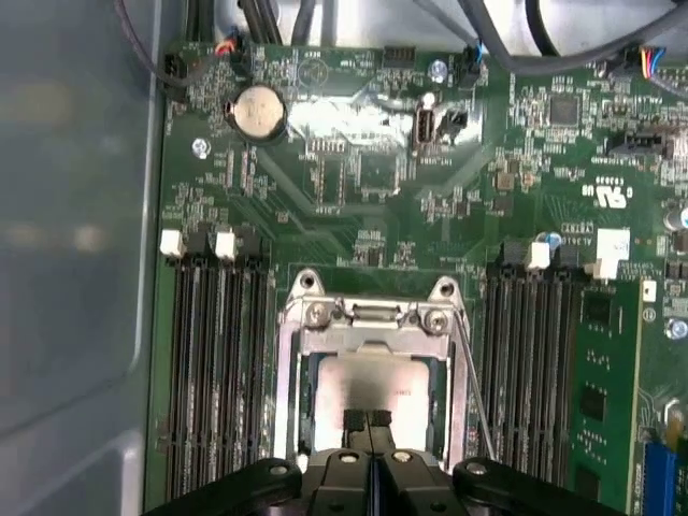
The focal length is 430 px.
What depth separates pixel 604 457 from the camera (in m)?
0.146

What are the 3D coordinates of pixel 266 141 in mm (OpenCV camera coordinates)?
(-30, -49, 172)

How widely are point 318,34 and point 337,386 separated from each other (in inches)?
5.93

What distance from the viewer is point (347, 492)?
93mm

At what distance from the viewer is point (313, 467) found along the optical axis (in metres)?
0.113

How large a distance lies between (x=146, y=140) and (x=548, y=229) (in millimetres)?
164

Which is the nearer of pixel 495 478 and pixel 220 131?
pixel 495 478

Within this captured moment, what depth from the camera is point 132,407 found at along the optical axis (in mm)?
165

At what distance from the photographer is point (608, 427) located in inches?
5.71

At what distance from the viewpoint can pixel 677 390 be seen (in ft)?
0.554

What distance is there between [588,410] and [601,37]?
0.157 metres

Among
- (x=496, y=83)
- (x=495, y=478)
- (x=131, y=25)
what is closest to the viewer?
(x=495, y=478)

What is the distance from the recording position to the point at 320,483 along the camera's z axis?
104mm

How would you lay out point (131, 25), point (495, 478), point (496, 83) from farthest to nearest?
point (496, 83) > point (131, 25) > point (495, 478)

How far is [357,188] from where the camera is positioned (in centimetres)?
17.2

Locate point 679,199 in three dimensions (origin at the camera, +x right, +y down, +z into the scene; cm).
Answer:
(13.6, -2.6, 17.0)

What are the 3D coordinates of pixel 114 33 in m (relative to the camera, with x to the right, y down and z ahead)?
(-0.076, -0.076, 0.140)

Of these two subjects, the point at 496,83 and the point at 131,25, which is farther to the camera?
the point at 496,83

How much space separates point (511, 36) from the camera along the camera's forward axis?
0.606ft

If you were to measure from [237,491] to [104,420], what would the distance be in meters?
0.078

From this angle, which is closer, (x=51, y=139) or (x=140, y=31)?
(x=51, y=139)

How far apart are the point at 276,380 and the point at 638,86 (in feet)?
0.616

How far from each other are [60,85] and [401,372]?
14.3 cm
